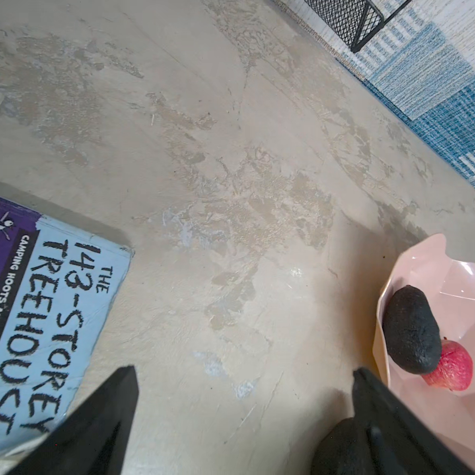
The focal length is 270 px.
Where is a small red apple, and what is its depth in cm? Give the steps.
Pixel: (452, 375)
Edges: (441, 387), (464, 348)
Size in the image = √((464 − 441)² + (387 − 348)²) = 45 px
Physical size ≈ 5.2 cm
Depth = focal length × physical size / size in the image = 270 × 5.2 / 45 = 31.2 cm
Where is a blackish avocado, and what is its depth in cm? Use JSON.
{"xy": [409, 325], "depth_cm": 30.4}
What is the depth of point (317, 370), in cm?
28.9
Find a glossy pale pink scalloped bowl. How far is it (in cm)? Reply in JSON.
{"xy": [470, 418], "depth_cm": 33.1}
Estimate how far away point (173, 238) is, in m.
0.250
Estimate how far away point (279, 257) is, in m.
0.299
